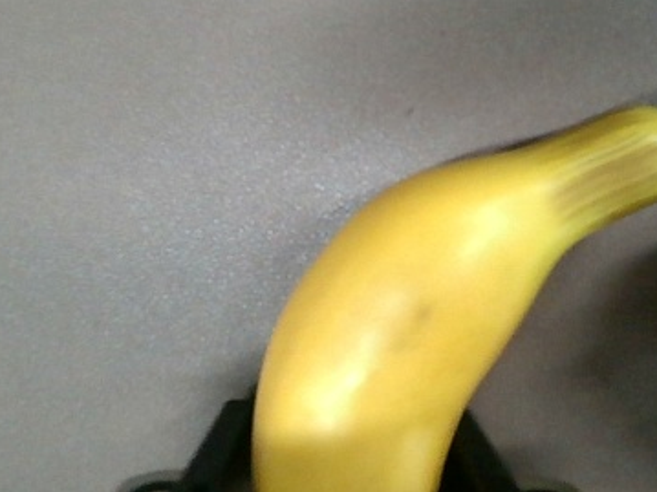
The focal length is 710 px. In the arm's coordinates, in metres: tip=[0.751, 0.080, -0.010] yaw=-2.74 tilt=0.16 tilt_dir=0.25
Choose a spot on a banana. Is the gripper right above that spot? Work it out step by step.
Banana: at (396, 324)
Spot straight below the gripper: (351, 464)
Gap right in the picture ≈ 0.018 m
Gap up in the picture ≈ 0.043 m
Picture right, in the arm's axes = (cos(yaw), sin(yaw)) = (cos(-2.74), sin(-2.74)) = (-0.920, -0.391)
Picture up, in the arm's axes = (-sin(yaw), cos(yaw)) = (0.391, -0.920)
Move = gap right × picture right + gap up × picture up = 0.018 × (-0.920, -0.391) + 0.043 × (0.391, -0.920) = (0.000, -0.047) m
Goal = tip + move = (0.751, 0.080) + (0.000, -0.047) = (0.751, 0.033) m
Length of the move = √(0.000² + (-0.047)²) = 0.047 m
Lined up (within 0.02 m)? 0.047 ≥ 0.02, so no
